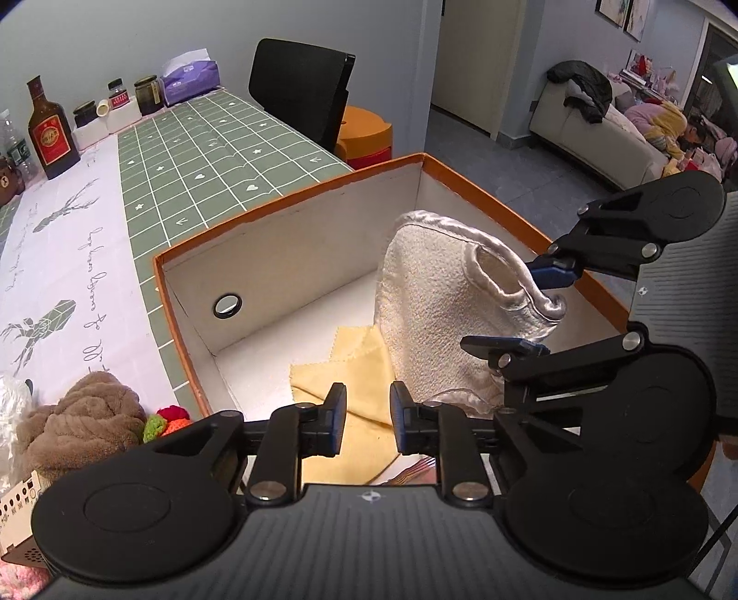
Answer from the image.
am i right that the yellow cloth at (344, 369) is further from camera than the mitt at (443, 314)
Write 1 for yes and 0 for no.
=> 1
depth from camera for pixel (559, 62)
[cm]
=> 165.2 centimeters
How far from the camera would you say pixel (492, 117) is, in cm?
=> 205.3 centimeters
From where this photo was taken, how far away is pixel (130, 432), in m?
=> 0.173 meters
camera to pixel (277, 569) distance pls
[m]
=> 0.040 meters
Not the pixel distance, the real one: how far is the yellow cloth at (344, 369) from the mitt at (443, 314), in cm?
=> 9.8 centimeters
